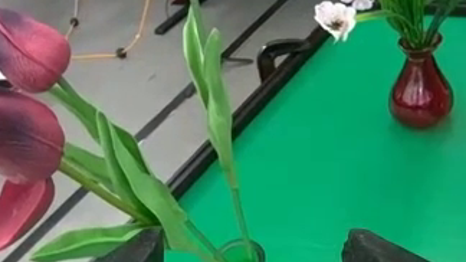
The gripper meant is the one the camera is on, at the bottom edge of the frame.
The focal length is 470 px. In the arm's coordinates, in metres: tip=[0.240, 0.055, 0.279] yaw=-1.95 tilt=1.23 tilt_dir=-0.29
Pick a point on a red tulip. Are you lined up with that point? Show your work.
Red tulip: pixel (28, 49)
Spot straight below the gripper: below the picture
Error right in the picture ≈ -0.089 m
Error up in the picture ≈ 0.128 m
Picture right, in the arm's axes = (cos(yaw), sin(yaw)) = (cos(-1.95), sin(-1.95)) = (-0.370, -0.929)
Picture up, in the arm's axes = (-sin(yaw), cos(yaw)) = (0.929, -0.370)
Move = error right × picture right + error up × picture up = -0.089 × (-0.370, -0.929) + 0.128 × (0.929, -0.370) = (0.152, 0.035) m
Target = tip + move = (0.240, 0.055) + (0.152, 0.035) = (0.392, 0.090) m
Distance to move = √(0.152² + 0.035²) = 0.156 m
Lined up (within 0.02 m)? 0.156 ≥ 0.02, so no
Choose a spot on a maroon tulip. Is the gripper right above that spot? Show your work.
Maroon tulip: pixel (5, 124)
Spot straight below the gripper: below the picture
Error right in the picture ≈ -0.073 m
Error up in the picture ≈ 0.057 m
Picture right, in the arm's axes = (cos(yaw), sin(yaw)) = (cos(-1.95), sin(-1.95)) = (-0.370, -0.929)
Picture up, in the arm's axes = (-sin(yaw), cos(yaw)) = (0.929, -0.370)
Move = error right × picture right + error up × picture up = -0.073 × (-0.370, -0.929) + 0.057 × (0.929, -0.370) = (0.080, 0.047) m
Target = tip + move = (0.240, 0.055) + (0.080, 0.047) = (0.320, 0.102) m
Distance to move = √(0.080² + 0.047²) = 0.093 m
Lined up (within 0.02 m)? 0.093 ≥ 0.02, so no
